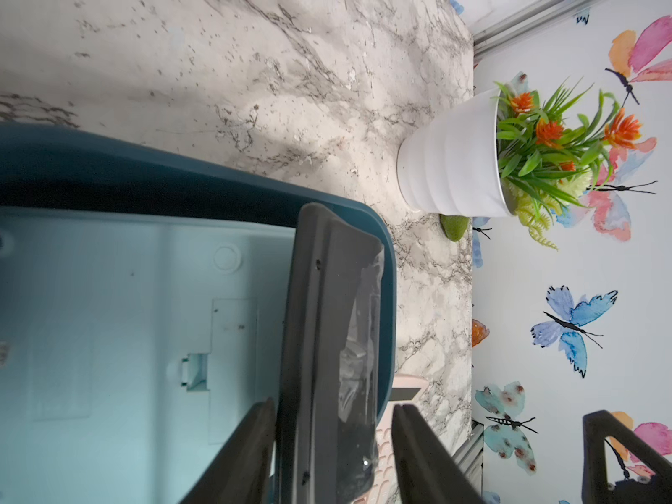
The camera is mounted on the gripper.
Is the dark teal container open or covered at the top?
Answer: It is open at the top, so its contents can be seen.
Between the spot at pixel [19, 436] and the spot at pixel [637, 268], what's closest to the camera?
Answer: spot at pixel [19, 436]
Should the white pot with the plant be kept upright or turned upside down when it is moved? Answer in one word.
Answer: Upright
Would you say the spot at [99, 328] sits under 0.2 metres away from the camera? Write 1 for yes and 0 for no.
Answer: 1
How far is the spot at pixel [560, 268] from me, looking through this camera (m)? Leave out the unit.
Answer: 0.50
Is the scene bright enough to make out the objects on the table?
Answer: Yes, the scene is well lit and the objects are easy to make out.
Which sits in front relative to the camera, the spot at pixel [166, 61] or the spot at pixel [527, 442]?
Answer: spot at pixel [166, 61]
